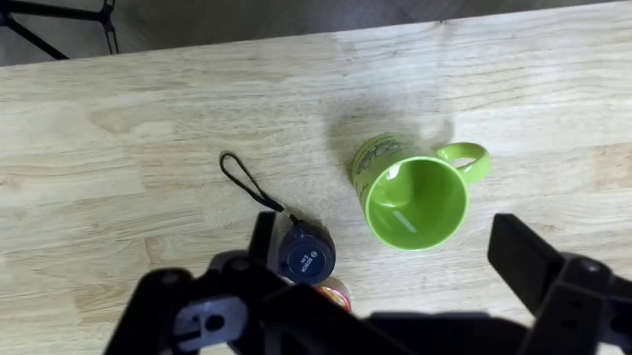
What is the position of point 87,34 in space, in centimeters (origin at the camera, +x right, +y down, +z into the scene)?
(-58.7, -36.9, 101.8)

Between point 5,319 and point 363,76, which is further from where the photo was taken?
point 5,319

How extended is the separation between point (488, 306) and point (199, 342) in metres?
0.449

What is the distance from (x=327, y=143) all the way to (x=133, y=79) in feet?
0.646

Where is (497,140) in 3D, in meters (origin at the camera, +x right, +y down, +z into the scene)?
(0.187, -0.038, 0.411)

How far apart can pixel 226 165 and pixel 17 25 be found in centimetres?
50.7

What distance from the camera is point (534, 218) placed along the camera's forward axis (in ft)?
1.447

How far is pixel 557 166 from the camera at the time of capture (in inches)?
16.62

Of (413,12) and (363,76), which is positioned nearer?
(363,76)

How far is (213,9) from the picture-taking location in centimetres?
99.9

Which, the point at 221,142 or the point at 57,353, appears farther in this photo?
the point at 57,353

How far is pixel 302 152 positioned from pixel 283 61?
3.60 inches

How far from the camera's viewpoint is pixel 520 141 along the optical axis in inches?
16.22

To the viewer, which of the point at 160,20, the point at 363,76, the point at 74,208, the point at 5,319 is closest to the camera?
the point at 363,76

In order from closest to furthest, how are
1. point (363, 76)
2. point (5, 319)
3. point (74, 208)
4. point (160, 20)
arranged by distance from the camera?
point (363, 76) < point (74, 208) < point (5, 319) < point (160, 20)

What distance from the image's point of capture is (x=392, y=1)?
3.302 ft

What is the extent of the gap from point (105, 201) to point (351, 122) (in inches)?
10.60

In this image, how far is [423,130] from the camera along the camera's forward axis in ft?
1.326

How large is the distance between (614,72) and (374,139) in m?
0.244

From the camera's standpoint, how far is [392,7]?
3.317ft

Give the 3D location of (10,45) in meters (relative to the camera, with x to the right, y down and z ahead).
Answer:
(-0.803, -0.348, 1.035)

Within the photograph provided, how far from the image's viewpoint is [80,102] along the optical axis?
0.382 metres

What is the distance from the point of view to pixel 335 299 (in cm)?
44.3
